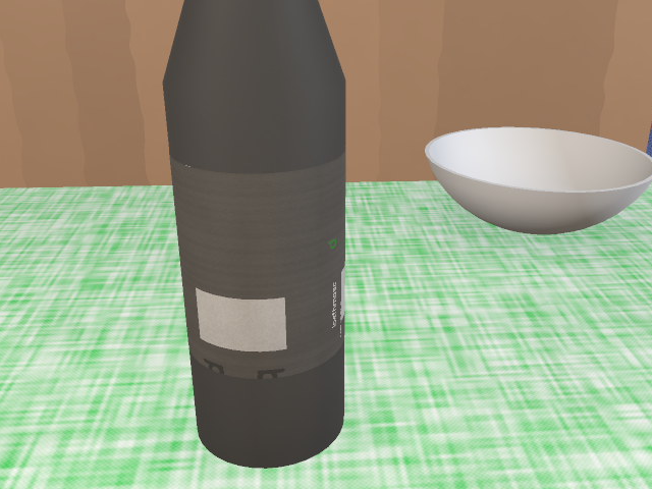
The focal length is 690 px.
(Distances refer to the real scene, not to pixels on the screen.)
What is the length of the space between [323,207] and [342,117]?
3.0 cm

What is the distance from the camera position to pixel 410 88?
872 mm

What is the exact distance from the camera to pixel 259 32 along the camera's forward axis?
203 millimetres

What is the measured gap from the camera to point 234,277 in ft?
0.748

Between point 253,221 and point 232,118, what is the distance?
3.3cm

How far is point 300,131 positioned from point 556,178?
371mm

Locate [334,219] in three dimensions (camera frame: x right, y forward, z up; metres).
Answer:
(0.003, 0.235, 0.009)

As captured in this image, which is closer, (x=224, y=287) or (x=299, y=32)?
(x=299, y=32)

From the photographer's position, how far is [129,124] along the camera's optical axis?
87.4 cm

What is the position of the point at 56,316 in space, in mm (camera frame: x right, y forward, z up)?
(-140, 367, -37)

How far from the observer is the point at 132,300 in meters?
0.382

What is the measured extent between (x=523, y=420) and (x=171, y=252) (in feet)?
0.814

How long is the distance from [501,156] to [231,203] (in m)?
0.373

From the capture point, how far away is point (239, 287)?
0.752ft

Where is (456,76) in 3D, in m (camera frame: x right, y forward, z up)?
(0.167, 0.869, 0.213)

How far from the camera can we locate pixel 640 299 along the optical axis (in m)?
0.377

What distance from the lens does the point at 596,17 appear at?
848 millimetres

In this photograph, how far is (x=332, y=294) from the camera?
24.5cm

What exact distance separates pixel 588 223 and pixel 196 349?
28.9 cm
